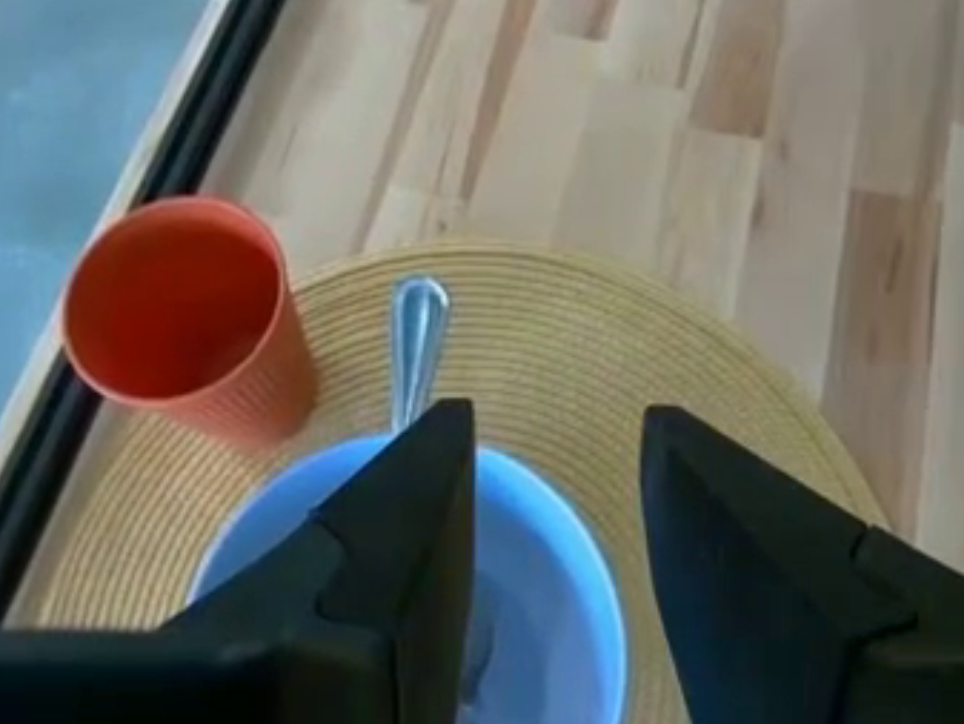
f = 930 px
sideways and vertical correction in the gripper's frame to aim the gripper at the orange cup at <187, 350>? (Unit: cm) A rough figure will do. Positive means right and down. -14, 11
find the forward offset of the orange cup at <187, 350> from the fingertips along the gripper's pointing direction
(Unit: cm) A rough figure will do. 27
